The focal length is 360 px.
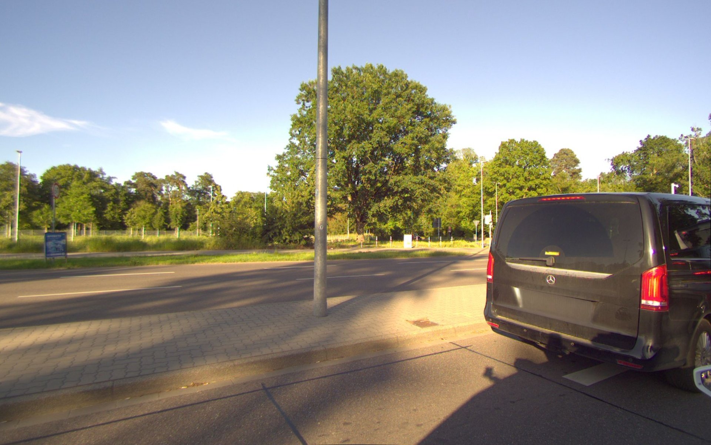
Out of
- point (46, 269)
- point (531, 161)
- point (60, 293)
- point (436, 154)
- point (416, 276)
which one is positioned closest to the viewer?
point (60, 293)

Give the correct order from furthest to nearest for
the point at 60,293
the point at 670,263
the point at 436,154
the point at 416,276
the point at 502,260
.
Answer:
the point at 436,154 → the point at 416,276 → the point at 60,293 → the point at 502,260 → the point at 670,263

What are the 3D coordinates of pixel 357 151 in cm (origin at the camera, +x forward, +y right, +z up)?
(3588, -9, 699)

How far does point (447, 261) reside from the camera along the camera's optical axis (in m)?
15.8

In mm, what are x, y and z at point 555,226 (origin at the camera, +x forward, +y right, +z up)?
(3667, 1987, -11)

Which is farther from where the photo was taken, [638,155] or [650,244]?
[638,155]

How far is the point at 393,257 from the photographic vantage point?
18414mm

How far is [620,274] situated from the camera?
3.14 metres

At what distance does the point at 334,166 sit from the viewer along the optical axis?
119 feet

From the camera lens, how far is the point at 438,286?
8014mm

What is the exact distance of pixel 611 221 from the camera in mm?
3240

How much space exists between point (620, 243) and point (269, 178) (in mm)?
40070

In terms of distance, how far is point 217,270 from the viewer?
37.3 ft

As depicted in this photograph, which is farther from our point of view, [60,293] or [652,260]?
[60,293]

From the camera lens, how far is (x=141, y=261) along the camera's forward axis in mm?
14503

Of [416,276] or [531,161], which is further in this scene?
[531,161]

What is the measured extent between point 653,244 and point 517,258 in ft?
3.84

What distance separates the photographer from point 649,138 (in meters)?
76.5

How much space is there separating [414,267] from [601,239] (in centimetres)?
987

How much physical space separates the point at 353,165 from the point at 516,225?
134ft

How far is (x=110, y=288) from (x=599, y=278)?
29.1 feet

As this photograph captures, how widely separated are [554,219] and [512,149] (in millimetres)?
80009

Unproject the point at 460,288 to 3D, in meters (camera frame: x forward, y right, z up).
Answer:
(7.74, 2.16, -1.30)
